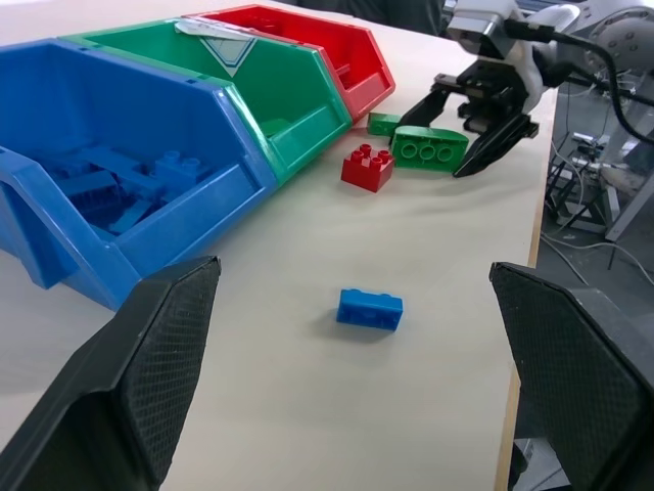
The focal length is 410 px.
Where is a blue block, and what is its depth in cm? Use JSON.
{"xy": [370, 309], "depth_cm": 20.6}
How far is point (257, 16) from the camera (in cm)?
43.7
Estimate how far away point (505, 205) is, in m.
0.333
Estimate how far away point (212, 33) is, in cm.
34.8
